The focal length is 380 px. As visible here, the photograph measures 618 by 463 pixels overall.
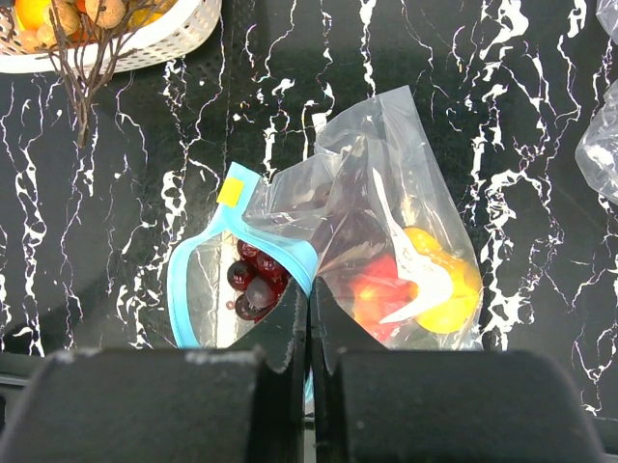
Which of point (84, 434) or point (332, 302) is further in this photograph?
point (332, 302)

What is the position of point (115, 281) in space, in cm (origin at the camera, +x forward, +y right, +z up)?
(38.5, -20.2, -4.7)

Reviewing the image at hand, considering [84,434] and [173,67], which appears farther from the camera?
[173,67]

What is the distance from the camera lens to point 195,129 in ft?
1.203

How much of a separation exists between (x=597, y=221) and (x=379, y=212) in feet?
0.622

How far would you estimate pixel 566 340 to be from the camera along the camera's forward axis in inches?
13.14

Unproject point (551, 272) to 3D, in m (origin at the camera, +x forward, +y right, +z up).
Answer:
(0.332, 0.212, -0.033)

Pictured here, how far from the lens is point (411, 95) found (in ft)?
1.115

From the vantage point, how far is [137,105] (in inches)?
14.67

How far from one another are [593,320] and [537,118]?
0.185 meters

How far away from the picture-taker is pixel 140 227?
1.242 ft

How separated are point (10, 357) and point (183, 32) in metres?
0.385

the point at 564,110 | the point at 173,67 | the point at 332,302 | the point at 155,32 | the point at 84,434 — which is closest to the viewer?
the point at 84,434

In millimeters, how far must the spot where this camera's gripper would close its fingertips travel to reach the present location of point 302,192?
211

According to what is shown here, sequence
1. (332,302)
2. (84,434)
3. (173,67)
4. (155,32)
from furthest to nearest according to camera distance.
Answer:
(173,67)
(155,32)
(332,302)
(84,434)

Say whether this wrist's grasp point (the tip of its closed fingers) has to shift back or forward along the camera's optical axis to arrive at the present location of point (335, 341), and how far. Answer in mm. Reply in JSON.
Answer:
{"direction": "back", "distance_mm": 66}

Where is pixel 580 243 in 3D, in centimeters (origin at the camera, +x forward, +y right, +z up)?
(32.8, 23.5, -0.7)

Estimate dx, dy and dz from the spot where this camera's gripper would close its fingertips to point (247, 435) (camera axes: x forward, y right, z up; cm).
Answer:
(-11.6, -0.4, 0.2)

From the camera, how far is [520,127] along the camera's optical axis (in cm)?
33.0

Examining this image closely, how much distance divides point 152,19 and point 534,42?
31.7 cm

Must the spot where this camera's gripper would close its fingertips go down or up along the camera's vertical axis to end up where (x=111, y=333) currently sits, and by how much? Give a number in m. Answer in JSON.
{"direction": "down", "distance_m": 0.082}

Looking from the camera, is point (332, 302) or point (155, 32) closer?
point (332, 302)

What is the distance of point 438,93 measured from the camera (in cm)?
33.7

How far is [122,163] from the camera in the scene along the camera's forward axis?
0.378m

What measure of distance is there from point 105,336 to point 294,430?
39.4 cm

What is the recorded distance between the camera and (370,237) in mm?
327

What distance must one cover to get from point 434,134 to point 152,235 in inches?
11.32
